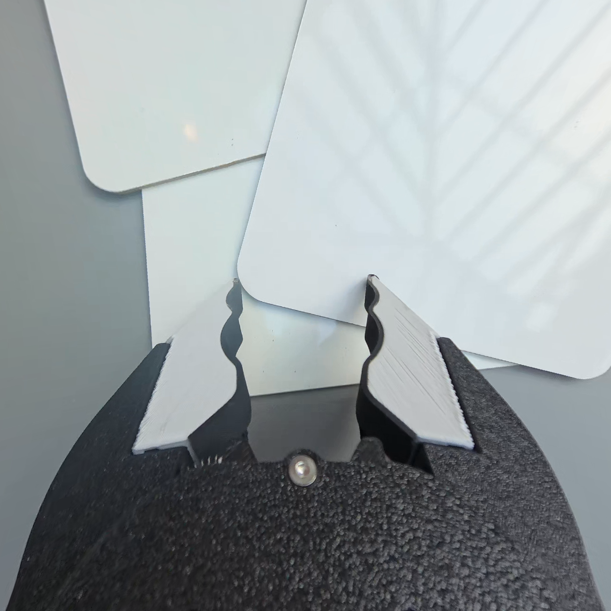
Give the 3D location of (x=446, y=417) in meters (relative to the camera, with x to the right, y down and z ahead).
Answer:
(0.036, 0.029, 0.066)

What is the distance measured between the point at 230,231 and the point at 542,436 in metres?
0.223

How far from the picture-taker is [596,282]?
0.154 m

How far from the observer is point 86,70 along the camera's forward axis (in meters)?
0.162

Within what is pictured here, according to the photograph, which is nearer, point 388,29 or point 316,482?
point 316,482

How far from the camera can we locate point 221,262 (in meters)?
0.155

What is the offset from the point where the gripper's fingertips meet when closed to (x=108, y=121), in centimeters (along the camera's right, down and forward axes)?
(-12.2, -10.0, 0.6)

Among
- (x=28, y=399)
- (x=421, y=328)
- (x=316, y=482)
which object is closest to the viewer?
(x=316, y=482)

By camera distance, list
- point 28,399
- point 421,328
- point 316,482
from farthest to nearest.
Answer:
1. point 28,399
2. point 421,328
3. point 316,482

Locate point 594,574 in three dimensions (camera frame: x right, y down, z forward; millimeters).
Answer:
(163, 152, 145)

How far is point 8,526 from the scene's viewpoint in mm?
141

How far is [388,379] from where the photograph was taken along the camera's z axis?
0.076 metres

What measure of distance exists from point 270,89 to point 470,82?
124 mm

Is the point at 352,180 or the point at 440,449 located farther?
the point at 352,180

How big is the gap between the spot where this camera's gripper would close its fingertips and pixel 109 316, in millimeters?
119

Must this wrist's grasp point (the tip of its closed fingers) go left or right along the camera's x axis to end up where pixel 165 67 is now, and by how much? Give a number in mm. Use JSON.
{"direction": "left", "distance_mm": 89}

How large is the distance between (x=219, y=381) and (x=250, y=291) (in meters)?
0.083

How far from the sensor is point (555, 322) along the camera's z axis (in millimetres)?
155

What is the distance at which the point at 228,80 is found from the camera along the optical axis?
6.39 inches

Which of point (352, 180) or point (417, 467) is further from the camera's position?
point (352, 180)

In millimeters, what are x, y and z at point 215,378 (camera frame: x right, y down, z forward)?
(-27, 22, 76)

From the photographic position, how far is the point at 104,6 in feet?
0.544

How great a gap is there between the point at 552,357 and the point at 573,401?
2.9 centimetres

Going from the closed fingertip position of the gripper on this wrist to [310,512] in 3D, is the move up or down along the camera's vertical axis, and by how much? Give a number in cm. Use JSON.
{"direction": "down", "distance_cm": 5.1}

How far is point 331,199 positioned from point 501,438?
13.7 cm

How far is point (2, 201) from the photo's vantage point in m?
0.158

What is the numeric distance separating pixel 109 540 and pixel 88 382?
5.61 inches
